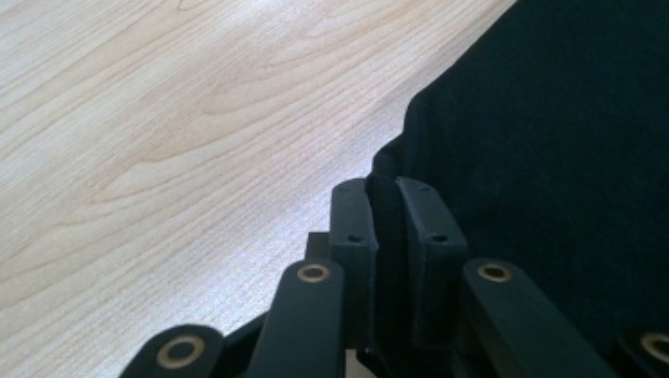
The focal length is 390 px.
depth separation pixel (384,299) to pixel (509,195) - 0.044 m.
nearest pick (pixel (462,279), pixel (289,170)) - Pixel (462,279).
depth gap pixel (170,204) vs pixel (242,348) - 0.078 m.
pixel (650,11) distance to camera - 0.171 m.
